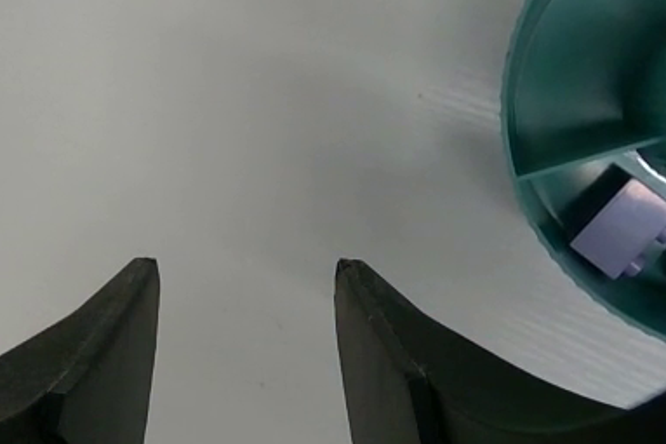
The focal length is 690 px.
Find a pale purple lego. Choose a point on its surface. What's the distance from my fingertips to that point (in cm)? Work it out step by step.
Where the fingertips would meet: at (245, 275), depth: about 14.9 cm
Pale purple lego: at (637, 220), depth: about 23.0 cm
Ahead = object depth - fingertip depth = 23.0 - 14.9 = 8.1 cm
Right of the fingertips: about 13.1 cm
Down from the fingertips: about -0.6 cm
Total distance = sqrt(ahead^2 + right^2 + down^2) = sqrt(8.1^2 + 13.1^2 + (-0.6)^2) = 15.4 cm
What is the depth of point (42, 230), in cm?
38.9
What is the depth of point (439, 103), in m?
0.306
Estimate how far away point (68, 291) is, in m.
0.386
